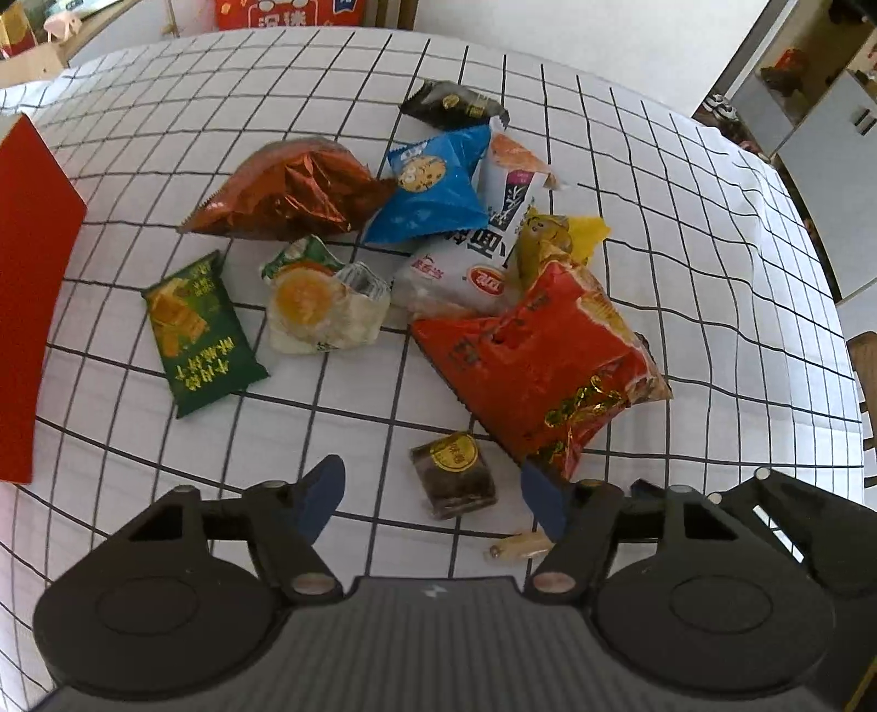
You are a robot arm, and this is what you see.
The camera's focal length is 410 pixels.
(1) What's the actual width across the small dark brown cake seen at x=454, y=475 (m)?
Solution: 0.03
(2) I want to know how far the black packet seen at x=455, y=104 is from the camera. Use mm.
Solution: 230
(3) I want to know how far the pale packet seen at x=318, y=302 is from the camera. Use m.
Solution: 0.17
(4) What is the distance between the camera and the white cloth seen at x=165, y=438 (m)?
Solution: 0.17
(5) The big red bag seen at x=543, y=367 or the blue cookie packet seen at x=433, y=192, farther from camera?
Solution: blue cookie packet
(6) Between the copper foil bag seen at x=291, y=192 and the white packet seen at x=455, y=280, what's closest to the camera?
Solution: copper foil bag
